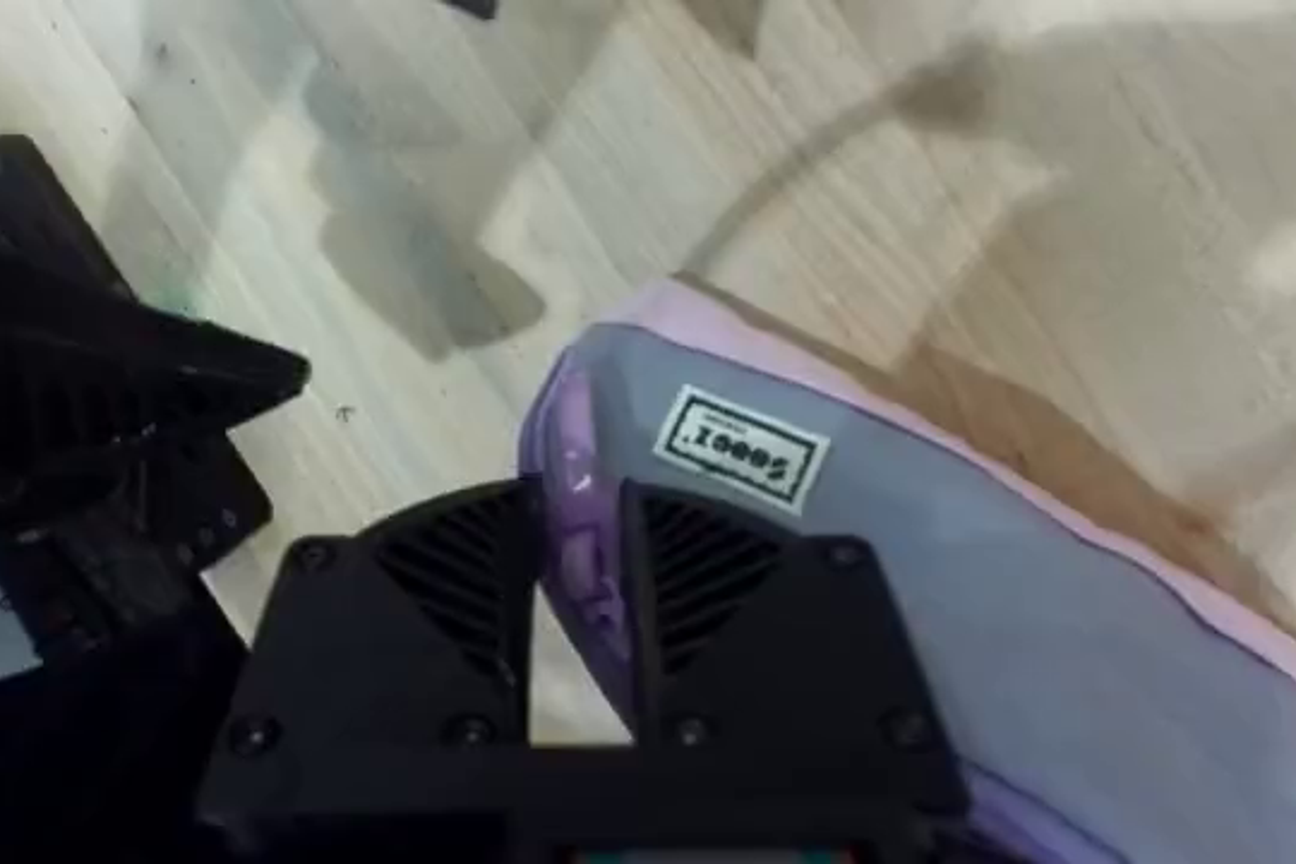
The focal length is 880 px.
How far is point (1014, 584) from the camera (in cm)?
21.2
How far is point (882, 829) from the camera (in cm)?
10.2
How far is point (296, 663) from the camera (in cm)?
13.2
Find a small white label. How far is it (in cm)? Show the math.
Pixel: (723, 442)
Endpoints: (668, 417), (814, 478)
Size in pixels = √((814 - 668)² + (478 - 417)²) = 158 px
True size ≈ 4.0 cm
Distance = focal length · true size / size in pixels = 880 · 4.0 / 158 = 22.3 cm
